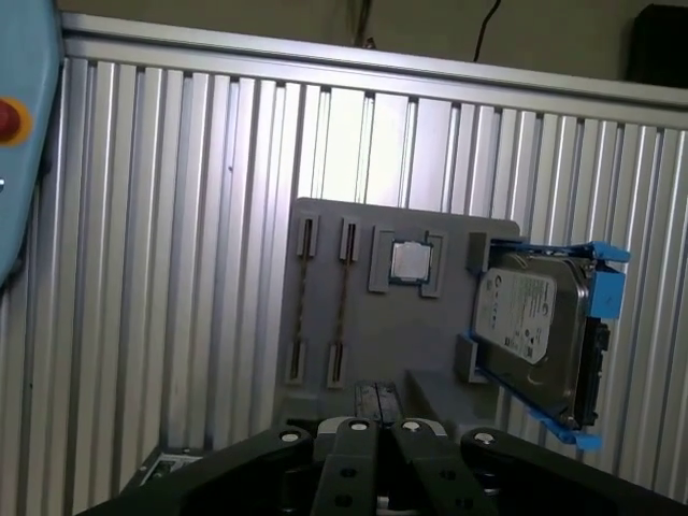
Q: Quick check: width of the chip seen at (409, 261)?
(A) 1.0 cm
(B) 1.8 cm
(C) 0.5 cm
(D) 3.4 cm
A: D
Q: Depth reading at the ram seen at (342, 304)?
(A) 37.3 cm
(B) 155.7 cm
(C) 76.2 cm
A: A
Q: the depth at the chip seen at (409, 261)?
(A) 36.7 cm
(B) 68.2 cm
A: A
